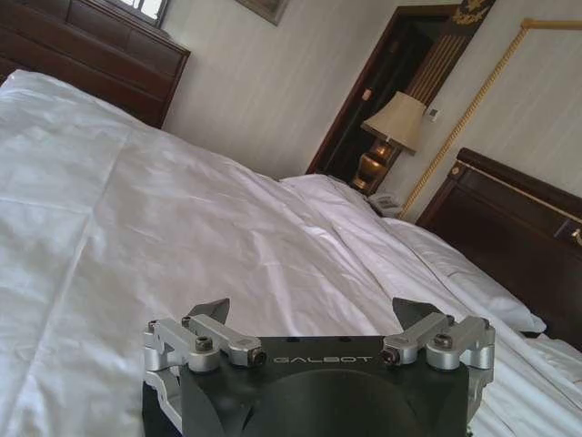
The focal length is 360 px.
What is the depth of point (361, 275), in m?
1.119
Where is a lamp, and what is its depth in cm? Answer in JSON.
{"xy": [388, 127], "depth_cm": 237.0}
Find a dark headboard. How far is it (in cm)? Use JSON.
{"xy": [518, 228], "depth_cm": 177.7}
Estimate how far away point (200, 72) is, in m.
3.113
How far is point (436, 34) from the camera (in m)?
3.139
